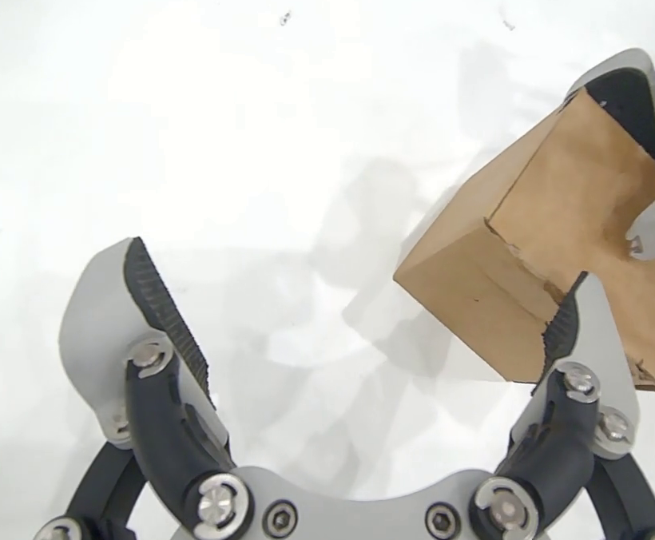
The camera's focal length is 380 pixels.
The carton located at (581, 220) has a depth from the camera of 0.12 m.
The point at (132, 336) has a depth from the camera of 0.08 m.
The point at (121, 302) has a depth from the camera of 0.08 m.
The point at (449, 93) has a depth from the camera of 0.22 m.
